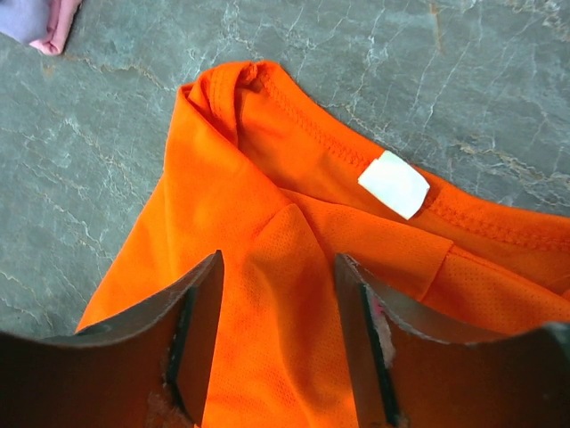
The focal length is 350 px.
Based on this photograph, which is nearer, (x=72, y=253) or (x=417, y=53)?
(x=417, y=53)

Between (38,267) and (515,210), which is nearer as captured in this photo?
(515,210)

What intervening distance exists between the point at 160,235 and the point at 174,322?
0.109m

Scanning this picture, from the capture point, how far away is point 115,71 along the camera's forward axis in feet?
0.762

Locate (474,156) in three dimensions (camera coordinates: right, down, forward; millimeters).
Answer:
(73, -22, 131)

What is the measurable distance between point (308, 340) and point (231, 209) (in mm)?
65

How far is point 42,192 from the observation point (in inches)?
10.64

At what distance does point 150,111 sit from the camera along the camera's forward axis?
0.706ft

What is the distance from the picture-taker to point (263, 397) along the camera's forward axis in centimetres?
15.0

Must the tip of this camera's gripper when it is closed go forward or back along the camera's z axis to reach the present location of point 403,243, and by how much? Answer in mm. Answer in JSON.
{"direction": "back", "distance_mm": 19}

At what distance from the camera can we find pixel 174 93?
0.676ft

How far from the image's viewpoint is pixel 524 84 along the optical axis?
0.124m

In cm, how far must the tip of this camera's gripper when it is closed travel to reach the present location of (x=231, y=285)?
2.5

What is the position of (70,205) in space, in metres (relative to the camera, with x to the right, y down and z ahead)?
(-0.155, -0.007, 0.252)

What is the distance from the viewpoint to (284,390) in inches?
5.71

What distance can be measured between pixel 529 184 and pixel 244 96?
0.412ft

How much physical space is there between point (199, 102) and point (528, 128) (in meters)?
0.139

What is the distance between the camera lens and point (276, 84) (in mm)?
168

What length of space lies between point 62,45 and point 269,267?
24.6 centimetres

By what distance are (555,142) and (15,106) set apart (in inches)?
14.65

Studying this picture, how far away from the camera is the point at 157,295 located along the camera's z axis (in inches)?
3.94

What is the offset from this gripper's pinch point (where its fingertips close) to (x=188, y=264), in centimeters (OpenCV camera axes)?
(-4.3, 0.3, 1.7)

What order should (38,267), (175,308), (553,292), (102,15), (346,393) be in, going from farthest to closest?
(38,267), (102,15), (346,393), (553,292), (175,308)

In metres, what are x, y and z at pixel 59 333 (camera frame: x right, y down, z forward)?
(-0.166, 0.088, 0.255)

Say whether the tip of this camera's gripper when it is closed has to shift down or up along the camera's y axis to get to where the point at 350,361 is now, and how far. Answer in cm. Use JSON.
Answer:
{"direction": "down", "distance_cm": 3.0}

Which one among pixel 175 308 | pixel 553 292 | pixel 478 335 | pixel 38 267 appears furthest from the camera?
pixel 38 267
